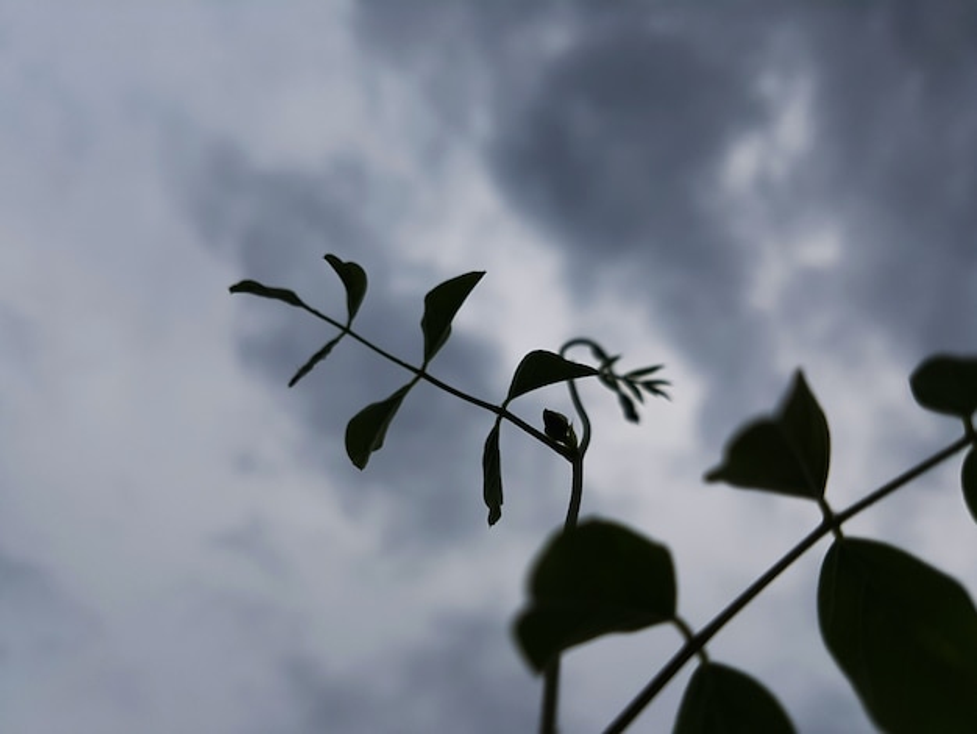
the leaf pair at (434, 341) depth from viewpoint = 0.369 m.
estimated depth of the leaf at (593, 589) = 0.249 m.
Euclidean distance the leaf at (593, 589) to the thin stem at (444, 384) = 0.118 m.
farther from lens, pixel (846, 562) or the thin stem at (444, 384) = The thin stem at (444, 384).
